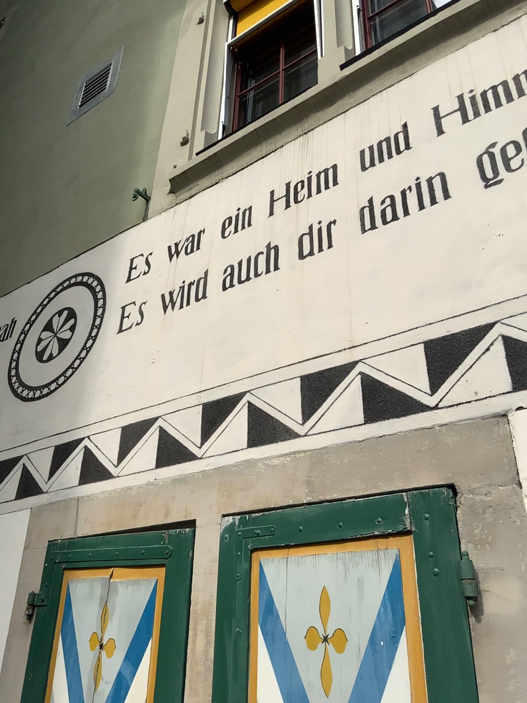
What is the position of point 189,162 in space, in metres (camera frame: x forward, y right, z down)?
(2.73, -0.34, -0.85)

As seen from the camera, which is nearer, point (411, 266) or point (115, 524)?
point (411, 266)

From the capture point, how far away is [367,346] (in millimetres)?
1734

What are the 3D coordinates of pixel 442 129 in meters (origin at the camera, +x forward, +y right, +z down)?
(1.90, 0.58, -0.70)

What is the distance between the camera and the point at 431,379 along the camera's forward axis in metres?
1.58

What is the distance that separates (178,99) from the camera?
3.06 meters

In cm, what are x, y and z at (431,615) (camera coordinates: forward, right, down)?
(133, 38, 62)

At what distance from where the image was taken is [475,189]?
1.72m

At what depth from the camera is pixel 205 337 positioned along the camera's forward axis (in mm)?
2166

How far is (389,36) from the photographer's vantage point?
251 cm

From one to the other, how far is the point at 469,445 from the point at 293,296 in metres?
0.79

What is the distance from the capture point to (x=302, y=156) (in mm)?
2287

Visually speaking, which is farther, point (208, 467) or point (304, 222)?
point (304, 222)

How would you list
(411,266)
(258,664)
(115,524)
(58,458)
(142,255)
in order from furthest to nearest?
(142,255)
(58,458)
(115,524)
(411,266)
(258,664)

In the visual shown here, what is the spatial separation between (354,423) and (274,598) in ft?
1.71

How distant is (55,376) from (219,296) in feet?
3.17

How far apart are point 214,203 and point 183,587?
5.05 ft

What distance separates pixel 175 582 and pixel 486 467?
3.22 ft

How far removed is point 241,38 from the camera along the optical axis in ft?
10.8

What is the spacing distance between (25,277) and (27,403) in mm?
1033

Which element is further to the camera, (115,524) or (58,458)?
(58,458)

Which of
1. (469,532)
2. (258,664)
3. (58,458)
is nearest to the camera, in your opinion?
(469,532)

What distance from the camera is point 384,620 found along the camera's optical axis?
1.39 metres
